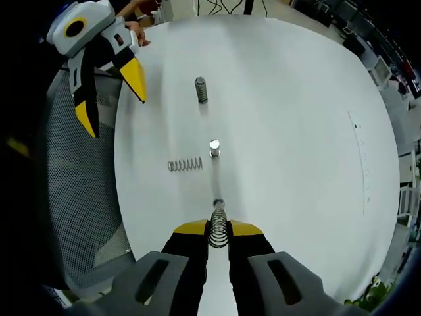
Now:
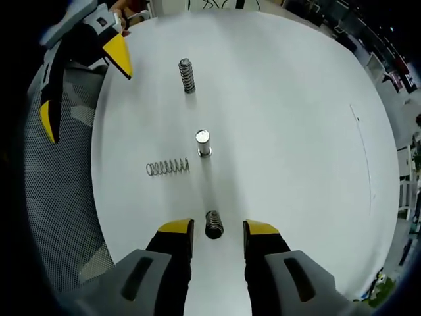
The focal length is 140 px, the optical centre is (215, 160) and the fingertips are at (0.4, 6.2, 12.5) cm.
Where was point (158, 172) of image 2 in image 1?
[177, 168]
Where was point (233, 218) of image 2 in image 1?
[236, 213]
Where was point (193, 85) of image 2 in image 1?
[206, 97]
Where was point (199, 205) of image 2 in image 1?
[210, 199]
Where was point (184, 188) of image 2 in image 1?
[198, 183]
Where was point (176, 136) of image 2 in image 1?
[192, 139]
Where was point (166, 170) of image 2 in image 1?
[184, 167]
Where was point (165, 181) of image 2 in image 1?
[182, 176]
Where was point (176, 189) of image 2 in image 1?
[191, 183]
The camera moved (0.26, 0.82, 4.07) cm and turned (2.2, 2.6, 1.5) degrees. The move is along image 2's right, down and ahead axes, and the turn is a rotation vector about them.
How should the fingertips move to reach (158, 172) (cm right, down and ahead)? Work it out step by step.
In image 1: (177, 168)
Lens distortion: too large to triangulate
Depth by eye ≈ 16.4 cm
Right of the camera ≈ -7.1 cm
Down from the camera ≈ 1.5 cm
From the fingertips = (right, down, depth) - fingertips = (-7.1, 1.5, 16.4) - (0.4, 6.2, 12.5) = (-7.5, -4.7, 3.9) cm
Would closing now pinch that exact spot? no
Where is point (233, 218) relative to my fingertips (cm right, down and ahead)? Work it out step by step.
In image 1: (236, 213)
Lens distortion: small
With the camera's turn undone = (236, 213) rotated by (-2.2, -2.6, -1.5) degrees = (231, 218)
Disparity in x = 231 - 233 = -2 px, too small to triangulate
Depth by eye ≈ 15.9 cm
Right of the camera ≈ 2.2 cm
Down from the camera ≈ 7.0 cm
From the fingertips = (right, down, depth) - fingertips = (2.2, 7.0, 15.9) - (0.4, 6.2, 12.5) = (1.8, 0.8, 3.4) cm
Would closing now pinch that exact spot? no
